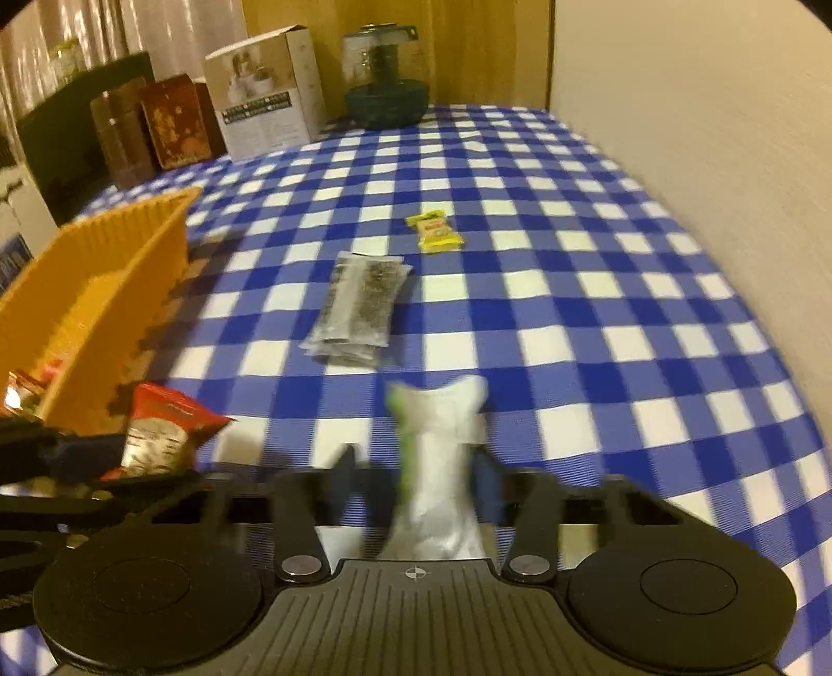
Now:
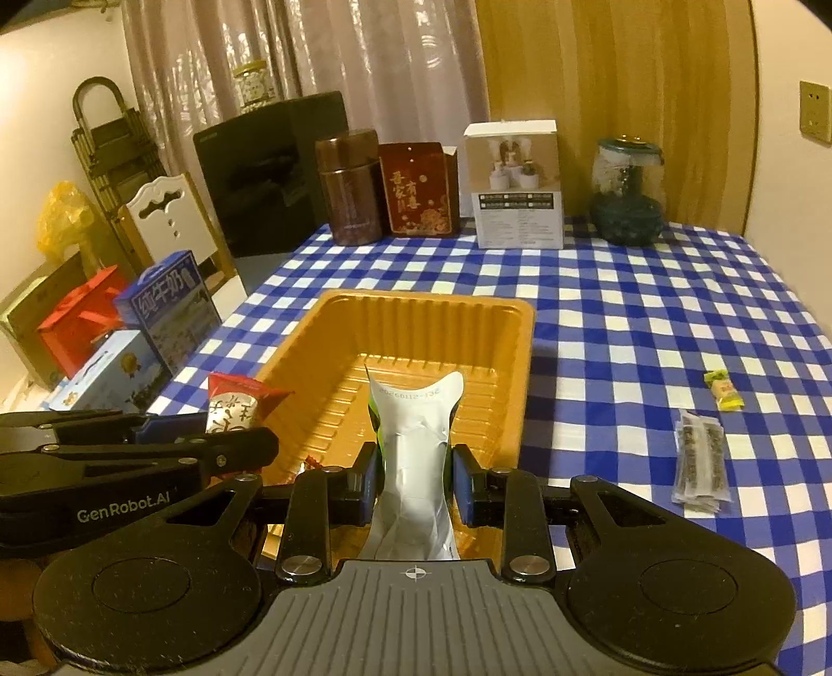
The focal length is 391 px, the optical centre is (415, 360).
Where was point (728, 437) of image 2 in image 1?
[427, 279]
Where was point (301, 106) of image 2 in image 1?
[102, 73]
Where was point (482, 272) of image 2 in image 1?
[221, 182]
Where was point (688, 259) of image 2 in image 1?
[455, 130]
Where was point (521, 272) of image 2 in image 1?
[257, 172]
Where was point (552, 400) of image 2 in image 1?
[219, 275]
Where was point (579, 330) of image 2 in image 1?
[280, 208]
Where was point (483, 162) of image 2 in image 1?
[221, 80]
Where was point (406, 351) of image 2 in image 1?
[119, 265]
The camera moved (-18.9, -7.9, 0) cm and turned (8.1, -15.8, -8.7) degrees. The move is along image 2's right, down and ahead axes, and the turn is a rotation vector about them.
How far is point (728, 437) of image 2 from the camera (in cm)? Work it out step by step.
Same point in image 1: (427, 279)
Lens distortion: too large to triangulate
Depth ~ 25.4 cm
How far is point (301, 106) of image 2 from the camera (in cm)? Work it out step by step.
Same point in image 1: (102, 73)
Lens distortion: too large to triangulate
Depth ~ 71.6 cm
